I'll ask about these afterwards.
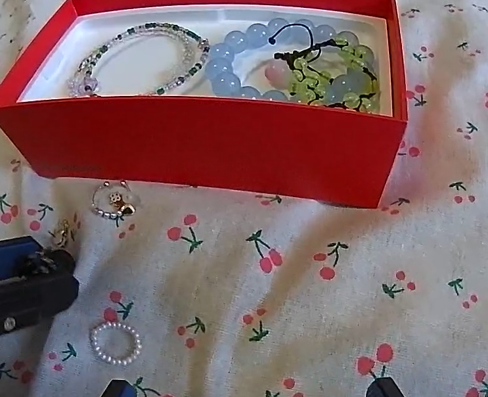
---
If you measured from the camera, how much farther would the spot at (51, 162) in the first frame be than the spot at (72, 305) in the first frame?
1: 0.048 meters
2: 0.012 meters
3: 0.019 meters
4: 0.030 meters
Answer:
4
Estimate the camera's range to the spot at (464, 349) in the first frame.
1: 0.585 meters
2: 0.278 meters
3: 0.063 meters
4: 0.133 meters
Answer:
4
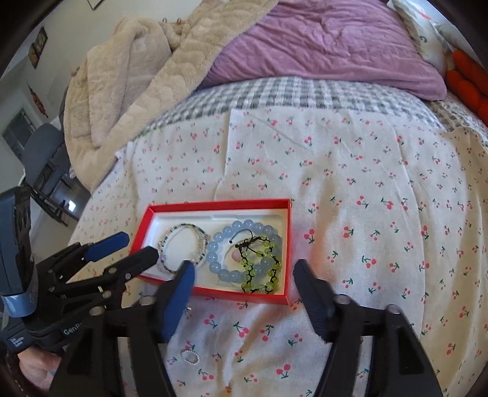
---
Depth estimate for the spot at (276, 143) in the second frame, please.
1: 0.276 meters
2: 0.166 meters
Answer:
1
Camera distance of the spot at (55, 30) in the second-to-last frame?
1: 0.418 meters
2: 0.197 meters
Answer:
2
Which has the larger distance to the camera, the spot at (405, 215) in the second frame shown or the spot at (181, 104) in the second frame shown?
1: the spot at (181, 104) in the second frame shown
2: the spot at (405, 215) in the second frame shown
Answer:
1
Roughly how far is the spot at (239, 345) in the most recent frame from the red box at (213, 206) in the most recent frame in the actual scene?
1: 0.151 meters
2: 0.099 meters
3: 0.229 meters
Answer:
1
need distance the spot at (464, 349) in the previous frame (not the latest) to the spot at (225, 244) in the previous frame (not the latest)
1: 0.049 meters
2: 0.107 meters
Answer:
2
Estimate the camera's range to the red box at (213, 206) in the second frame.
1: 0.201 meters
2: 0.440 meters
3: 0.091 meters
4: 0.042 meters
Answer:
1
